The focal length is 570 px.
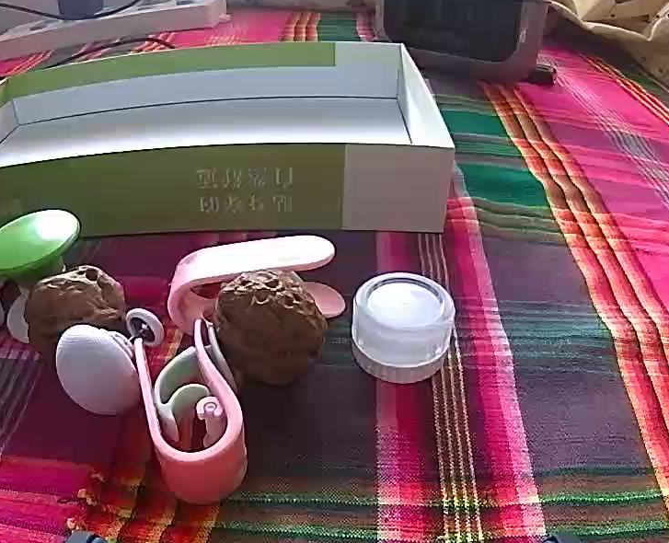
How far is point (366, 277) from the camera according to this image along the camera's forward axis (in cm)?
18.9

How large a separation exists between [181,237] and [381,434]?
0.365ft

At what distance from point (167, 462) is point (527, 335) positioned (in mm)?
112

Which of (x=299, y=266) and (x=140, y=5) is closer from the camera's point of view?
(x=299, y=266)

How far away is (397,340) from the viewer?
14.4 cm

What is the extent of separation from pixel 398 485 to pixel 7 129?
31.5cm

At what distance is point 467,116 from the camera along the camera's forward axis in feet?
1.029

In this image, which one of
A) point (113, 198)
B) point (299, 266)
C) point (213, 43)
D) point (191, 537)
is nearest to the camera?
point (191, 537)

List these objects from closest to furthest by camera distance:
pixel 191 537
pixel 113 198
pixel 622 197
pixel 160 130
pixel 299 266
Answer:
1. pixel 191 537
2. pixel 299 266
3. pixel 113 198
4. pixel 622 197
5. pixel 160 130

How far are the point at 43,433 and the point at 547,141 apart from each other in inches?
10.99

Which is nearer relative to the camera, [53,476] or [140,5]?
[53,476]

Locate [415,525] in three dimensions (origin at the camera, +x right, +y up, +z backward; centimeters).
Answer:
(1.9, -5.6, -11.6)

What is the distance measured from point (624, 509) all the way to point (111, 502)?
126 mm

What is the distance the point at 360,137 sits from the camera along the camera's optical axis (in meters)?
0.275

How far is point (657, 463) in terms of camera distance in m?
0.129

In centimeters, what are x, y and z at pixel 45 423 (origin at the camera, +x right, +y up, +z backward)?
(-7.9, -3.9, -13.6)

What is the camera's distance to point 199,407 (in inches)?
4.84

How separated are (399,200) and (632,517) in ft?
0.420

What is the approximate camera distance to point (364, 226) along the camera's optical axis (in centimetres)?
20.6

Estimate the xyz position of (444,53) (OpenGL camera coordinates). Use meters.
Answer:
(0.075, 0.153, -0.367)

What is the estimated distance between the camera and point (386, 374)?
14.9 cm

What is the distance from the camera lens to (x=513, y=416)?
14.2 cm

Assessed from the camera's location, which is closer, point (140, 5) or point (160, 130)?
point (160, 130)
